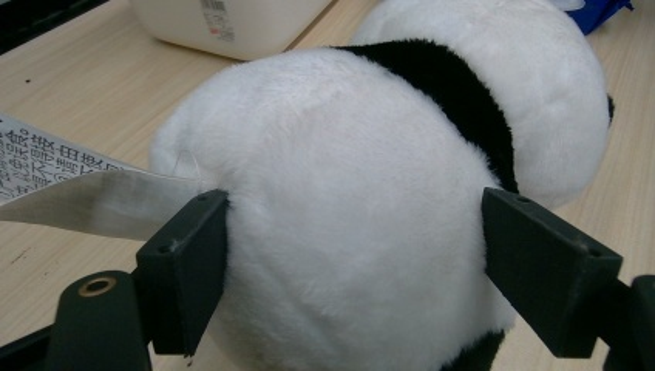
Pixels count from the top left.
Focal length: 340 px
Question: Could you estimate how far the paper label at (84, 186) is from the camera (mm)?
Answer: about 87 millimeters

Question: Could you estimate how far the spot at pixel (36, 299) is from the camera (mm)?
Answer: about 193 millimeters

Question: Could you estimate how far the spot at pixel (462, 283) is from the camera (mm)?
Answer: about 88 millimeters

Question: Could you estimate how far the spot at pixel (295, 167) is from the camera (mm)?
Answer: about 82 millimeters

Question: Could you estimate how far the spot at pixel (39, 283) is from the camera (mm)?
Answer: about 199 millimeters

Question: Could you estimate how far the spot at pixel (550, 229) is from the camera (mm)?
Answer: about 67 millimeters

